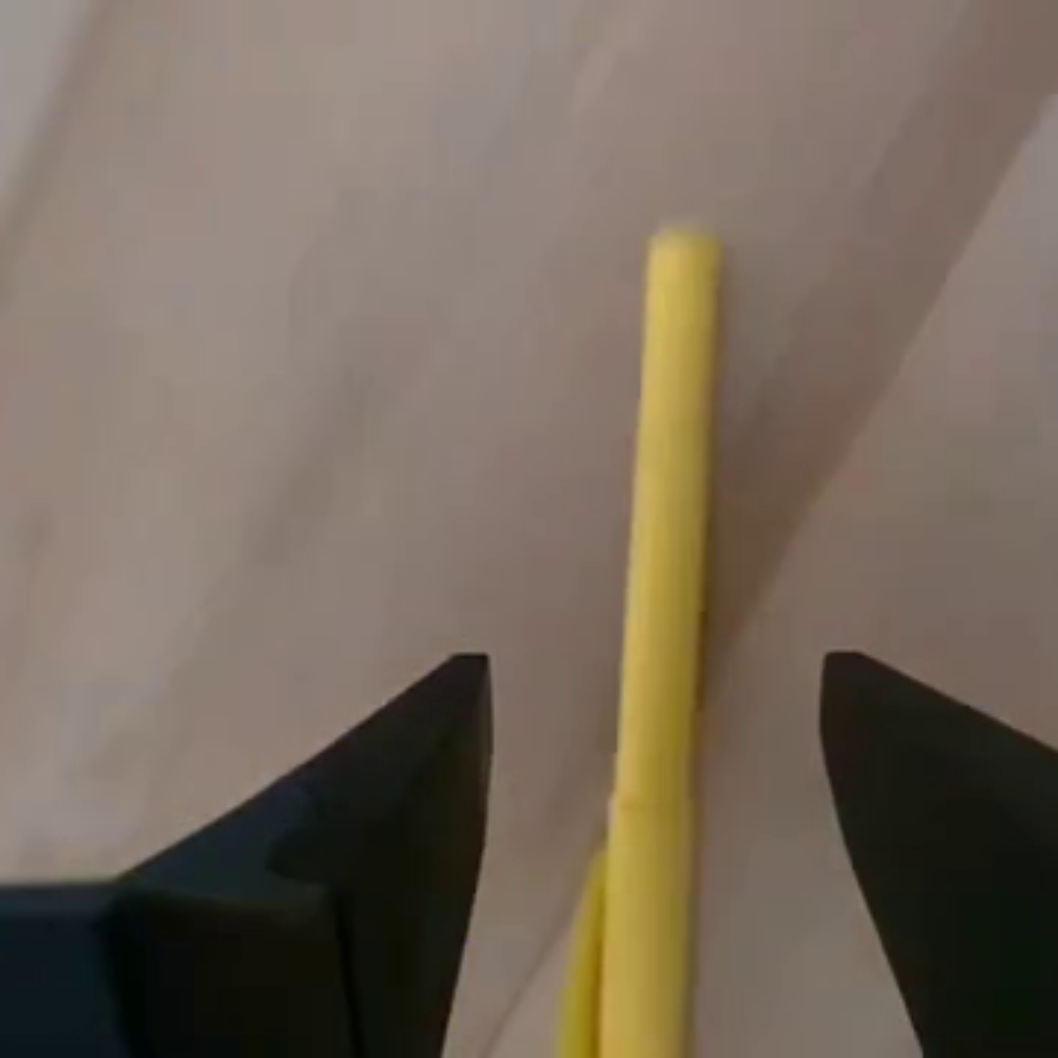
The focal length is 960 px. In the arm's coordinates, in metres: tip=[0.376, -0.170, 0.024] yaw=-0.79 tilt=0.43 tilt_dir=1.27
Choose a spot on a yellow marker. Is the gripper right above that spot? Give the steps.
Yellow marker: at (665, 559)
Going straight down, the gripper lands at: (684, 681)
Gap right in the image ≈ -0.002 m
Gap up in the image ≈ 0.016 m
Image right, in the arm's axes = (cos(yaw), sin(yaw)) = (cos(-0.79), sin(-0.79)) = (0.704, -0.710)
Image up, in the arm's axes = (-sin(yaw), cos(yaw)) = (0.710, 0.704)
Move = gap right × image right + gap up × image up = -0.002 × (0.704, -0.710) + 0.016 × (0.710, 0.704) = (0.010, 0.013) m
New position = tip + move = (0.376, -0.170) + (0.010, 0.013) = (0.386, -0.157) m
Distance to move = √(0.010² + 0.013²) = 0.016 m
Lined up (within 0.02 m)? 0.016 < 0.02, so yes
